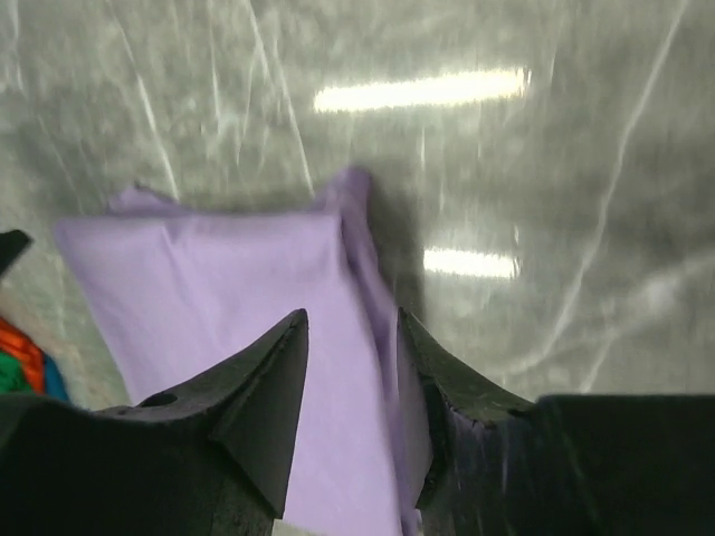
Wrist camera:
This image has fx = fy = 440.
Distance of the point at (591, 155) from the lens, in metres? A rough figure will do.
Along the camera's viewing axis, the point at (591, 155) is 0.16 metres out.

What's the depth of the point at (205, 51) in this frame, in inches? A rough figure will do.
In this image, the depth of the point at (205, 51) is roughly 9 inches.

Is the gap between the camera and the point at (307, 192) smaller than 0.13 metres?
No.

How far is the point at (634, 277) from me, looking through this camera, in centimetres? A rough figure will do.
The range from the camera to the point at (634, 277) is 17 centimetres.

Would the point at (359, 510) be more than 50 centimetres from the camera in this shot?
No.

